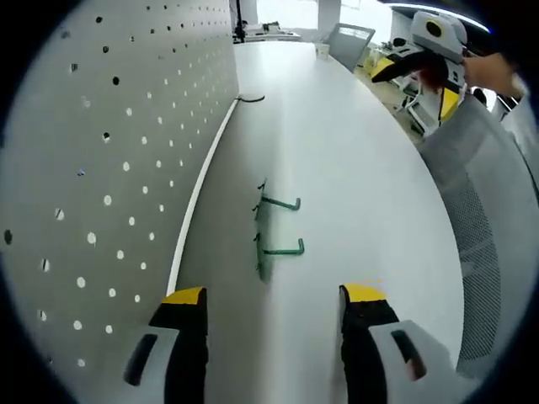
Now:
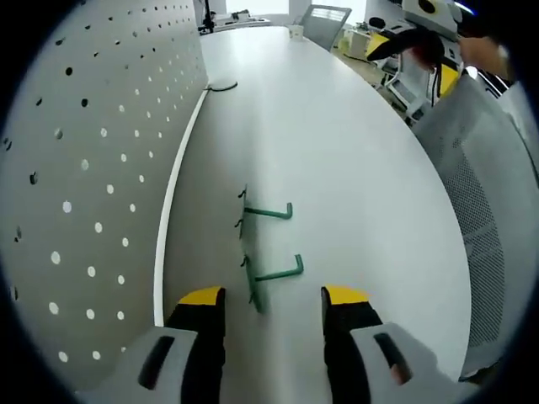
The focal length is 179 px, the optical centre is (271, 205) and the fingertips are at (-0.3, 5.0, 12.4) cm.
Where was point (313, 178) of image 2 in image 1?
[322, 180]
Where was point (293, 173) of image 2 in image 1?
[305, 175]
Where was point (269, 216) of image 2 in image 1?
[281, 206]
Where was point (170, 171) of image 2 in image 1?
[199, 171]
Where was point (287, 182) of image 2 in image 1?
[300, 181]
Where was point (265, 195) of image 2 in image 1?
[280, 189]
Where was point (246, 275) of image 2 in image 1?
[256, 249]
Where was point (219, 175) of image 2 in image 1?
[243, 171]
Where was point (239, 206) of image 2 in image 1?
[258, 195]
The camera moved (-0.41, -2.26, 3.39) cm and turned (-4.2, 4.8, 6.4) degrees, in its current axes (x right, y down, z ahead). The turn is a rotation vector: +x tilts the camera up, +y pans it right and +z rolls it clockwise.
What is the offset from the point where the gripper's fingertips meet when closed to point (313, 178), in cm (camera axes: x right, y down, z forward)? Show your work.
Same point in image 1: (322, 180)
Lens distortion: small
Without the rotation = (322, 180) rotated by (4.2, -4.8, -6.4) degrees = (303, 162)
Shift in y = 162 - 178 = -16 px
Pixels from centre = 162 - 205 = -43 px
Depth = (focal length * move down - pixels from centre * move ahead) / shift = (179 * (-2.26) - (-43) * 3.39) / (-16) = (-404.54 - (-145.77)) / (-16) = -258.77 / (-16) = 16.2 cm
Right of the camera = (x - centre x) * depth / focal length = (313 - 271) * 16.2 / 179 = 3.8 cm
Down from the camera = (y - centre y) * depth / focal length = (178 - 205) * 16.2 / 179 = -2.4 cm
From the fingertips = (right, down, depth) - fingertips = (3.8, -2.4, 16.2) - (-0.3, 5.0, 12.4) = (4.1, -7.4, 3.8) cm
Between the fingers? no
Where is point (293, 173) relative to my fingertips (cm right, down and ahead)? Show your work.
Same point in image 1: (305, 175)
Lens distortion: small
Without the rotation = (305, 175) rotated by (4.2, -4.8, -6.4) degrees = (286, 159)
Shift in y = 159 - 173 = -14 px
Pixels from centre = 159 - 205 = -46 px
Depth = (focal length * move down - pixels from centre * move ahead) / shift = (179 * (-2.26) - (-46) * 3.39) / (-14) = (-404.54 - (-155.94)) / (-14) = -248.6 / (-14) = 17.8 cm
Right of the camera = (x - centre x) * depth / focal length = (293 - 271) * 17.8 / 179 = 2.2 cm
Down from the camera = (y - centre y) * depth / focal length = (173 - 205) * 17.8 / 179 = -3.2 cm
From the fingertips = (right, down, depth) - fingertips = (2.2, -3.2, 17.8) - (-0.3, 5.0, 12.4) = (2.5, -8.2, 5.4) cm
Between the fingers? no
